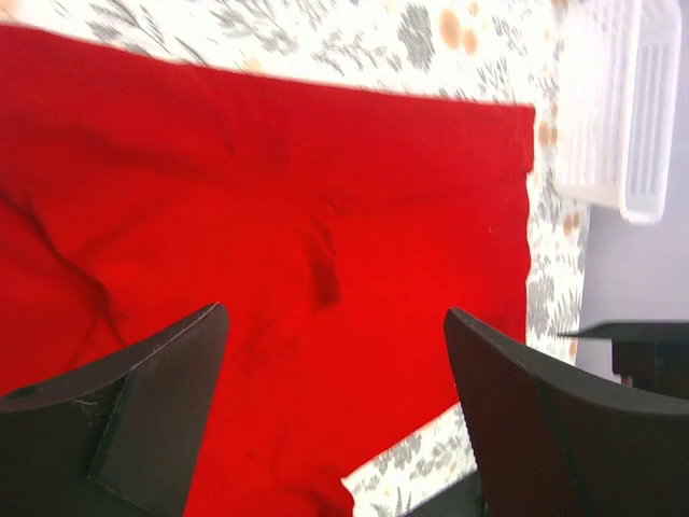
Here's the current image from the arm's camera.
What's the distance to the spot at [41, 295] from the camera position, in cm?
It's roughly 21.3 centimetres from the lens.
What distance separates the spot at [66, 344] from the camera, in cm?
That's 22.3 centimetres.
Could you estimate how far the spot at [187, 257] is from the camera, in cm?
Maybe 25.9 centimetres.
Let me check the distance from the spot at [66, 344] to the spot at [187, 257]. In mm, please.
That's roughly 79 millimetres.
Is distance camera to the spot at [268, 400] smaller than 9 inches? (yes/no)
no
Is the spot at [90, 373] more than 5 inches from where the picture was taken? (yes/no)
no
